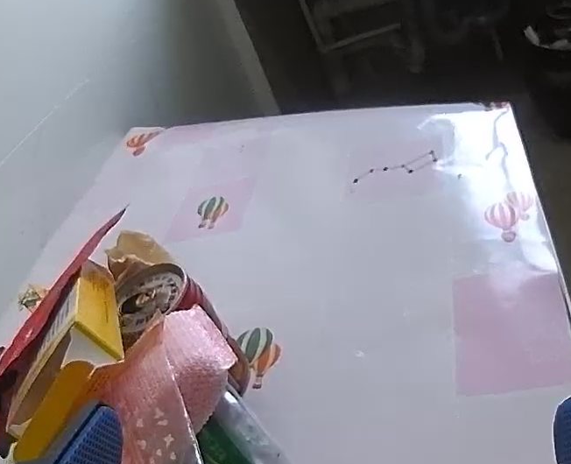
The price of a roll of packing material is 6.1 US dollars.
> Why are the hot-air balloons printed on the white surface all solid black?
The printed hot-air balloons are not solid black; they are coloured, with shades such as green, orange and pink.
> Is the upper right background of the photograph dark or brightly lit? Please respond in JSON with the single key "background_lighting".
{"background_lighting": "dark"}
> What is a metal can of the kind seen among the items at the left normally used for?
A metal can is normally used to hold and preserve food or beverages.
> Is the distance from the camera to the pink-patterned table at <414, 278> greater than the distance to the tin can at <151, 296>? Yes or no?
Yes.
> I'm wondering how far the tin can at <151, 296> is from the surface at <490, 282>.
22 cm.
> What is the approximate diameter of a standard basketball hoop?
A standard basketball hoop has an inner diameter of approximately 45 centimetres, or 18 inches.
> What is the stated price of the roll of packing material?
The stated price of the roll of packing material is 6.1 US dollars.
